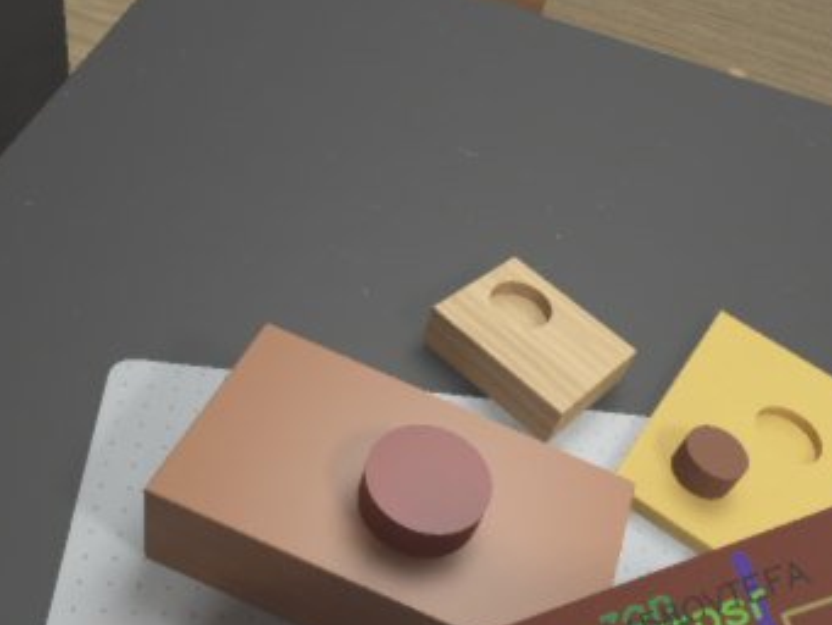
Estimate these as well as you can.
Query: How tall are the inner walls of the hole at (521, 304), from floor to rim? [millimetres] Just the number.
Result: 8
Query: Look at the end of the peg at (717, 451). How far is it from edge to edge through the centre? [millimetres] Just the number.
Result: 29
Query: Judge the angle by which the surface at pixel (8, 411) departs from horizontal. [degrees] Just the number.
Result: 0
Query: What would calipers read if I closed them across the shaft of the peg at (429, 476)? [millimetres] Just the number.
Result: 43
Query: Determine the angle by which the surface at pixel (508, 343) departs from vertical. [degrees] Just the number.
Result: 90
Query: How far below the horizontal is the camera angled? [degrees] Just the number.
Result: 43
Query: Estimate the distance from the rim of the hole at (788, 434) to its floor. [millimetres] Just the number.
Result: 7
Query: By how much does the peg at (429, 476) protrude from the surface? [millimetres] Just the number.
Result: 16
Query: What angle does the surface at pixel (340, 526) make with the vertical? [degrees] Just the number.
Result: 90
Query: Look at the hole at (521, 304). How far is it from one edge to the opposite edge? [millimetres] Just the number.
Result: 31
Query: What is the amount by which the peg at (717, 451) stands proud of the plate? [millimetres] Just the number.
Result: 16
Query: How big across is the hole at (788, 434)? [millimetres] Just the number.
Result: 35
